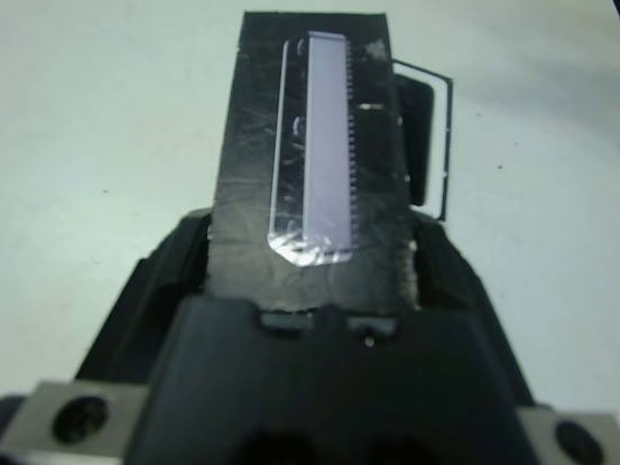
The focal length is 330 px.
the box located at 434,141 depth from viewpoint:
211 mm
more distant: point 74,111 or the lid located at 314,159:
Point 74,111
d(the lid located at 314,159, the box located at 434,141):
144 mm
Distance (point 551,67, point 524,161):
126 mm
